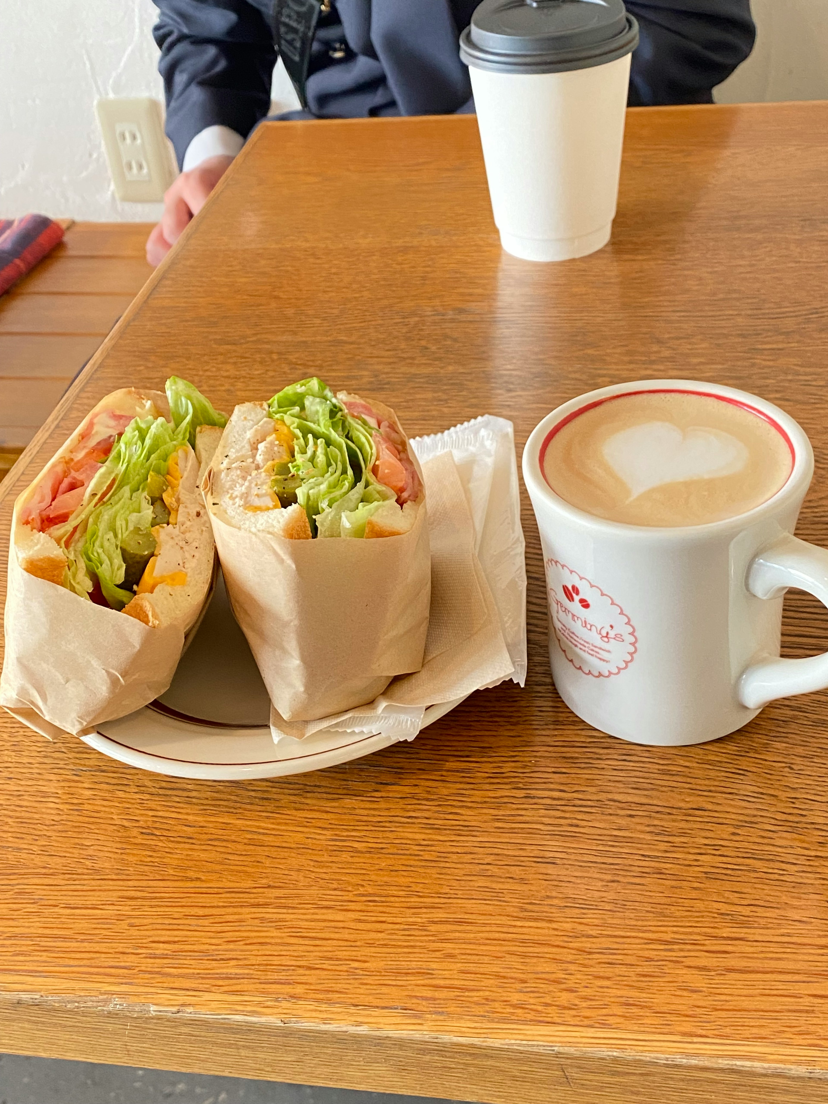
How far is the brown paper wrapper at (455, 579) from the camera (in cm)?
44.8
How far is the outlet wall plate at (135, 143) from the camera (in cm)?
226.2
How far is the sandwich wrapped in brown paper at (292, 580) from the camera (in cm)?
41.5
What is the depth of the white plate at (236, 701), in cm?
43.2
